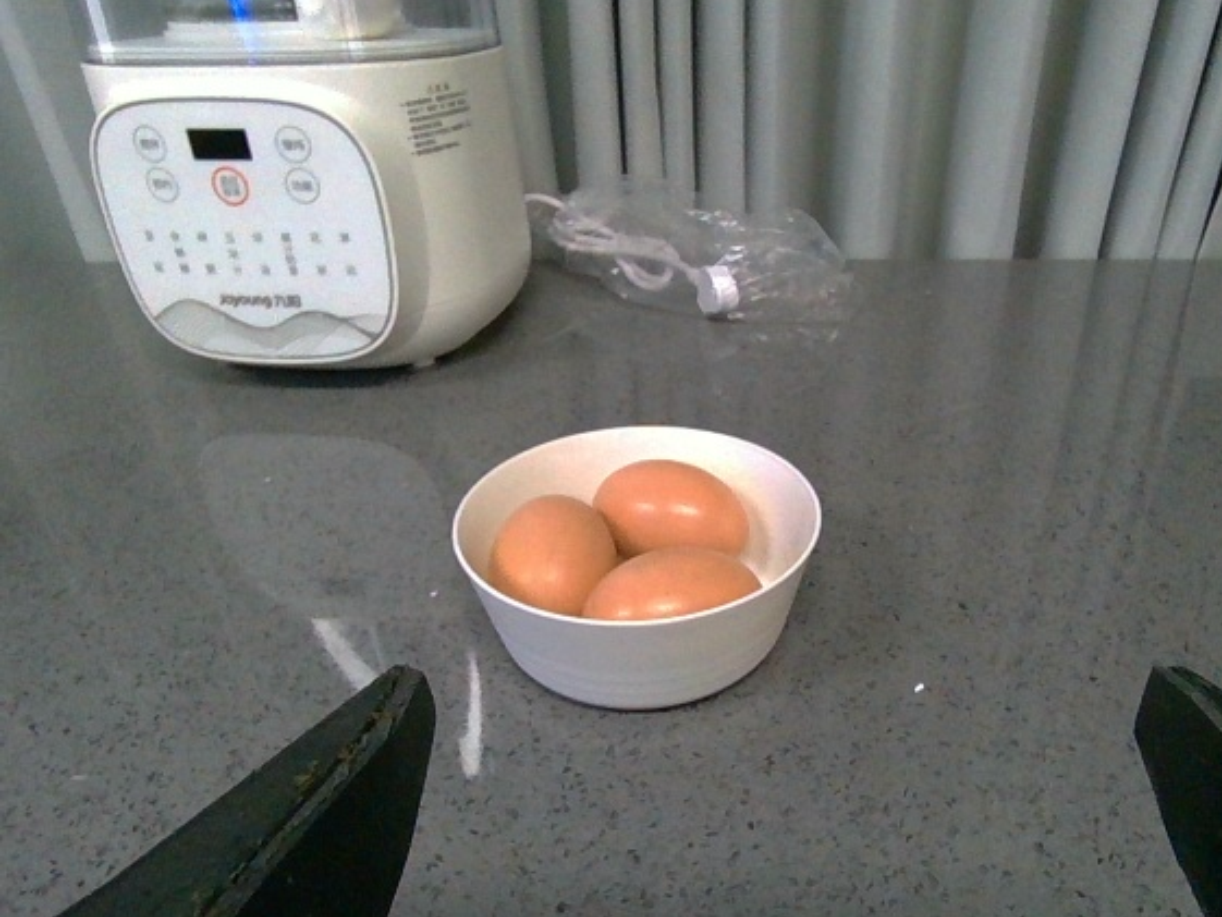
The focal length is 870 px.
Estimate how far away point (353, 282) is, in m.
0.442
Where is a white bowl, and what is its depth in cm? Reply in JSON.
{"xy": [637, 665], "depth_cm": 24.7}
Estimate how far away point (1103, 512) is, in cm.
36.6
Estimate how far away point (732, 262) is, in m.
0.566
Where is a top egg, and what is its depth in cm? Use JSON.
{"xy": [656, 506], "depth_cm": 29.9}
